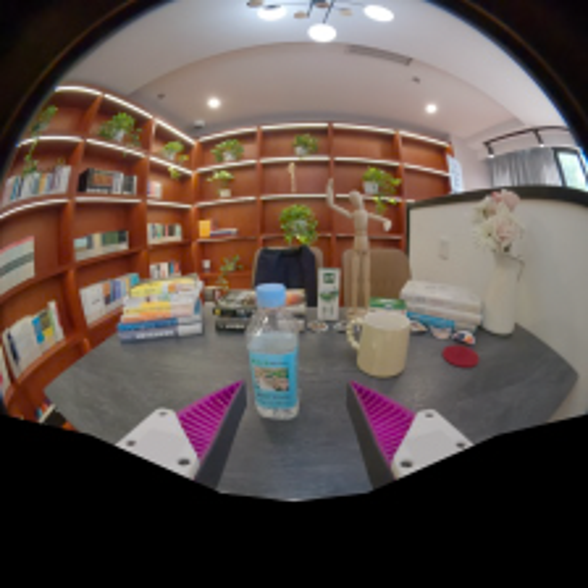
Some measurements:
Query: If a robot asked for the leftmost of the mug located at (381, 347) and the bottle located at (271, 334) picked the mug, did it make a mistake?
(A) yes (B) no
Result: A
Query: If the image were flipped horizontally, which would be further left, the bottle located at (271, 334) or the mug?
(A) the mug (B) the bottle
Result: A
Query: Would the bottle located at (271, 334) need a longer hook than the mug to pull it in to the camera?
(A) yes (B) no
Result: B
